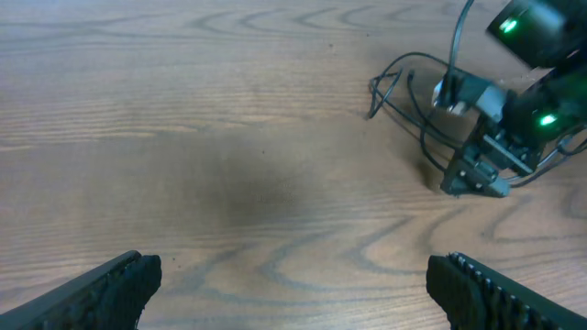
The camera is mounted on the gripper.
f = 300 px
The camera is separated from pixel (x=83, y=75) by 49 centimetres.
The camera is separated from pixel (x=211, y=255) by 36 centimetres.
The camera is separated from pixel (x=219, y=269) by 36 centimetres.
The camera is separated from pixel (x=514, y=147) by 31 centimetres.
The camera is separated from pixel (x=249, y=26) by 57 centimetres.
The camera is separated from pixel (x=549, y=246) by 40 centimetres.
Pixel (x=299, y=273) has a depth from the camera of 36 centimetres.
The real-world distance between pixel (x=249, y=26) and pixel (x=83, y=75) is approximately 30 centimetres.
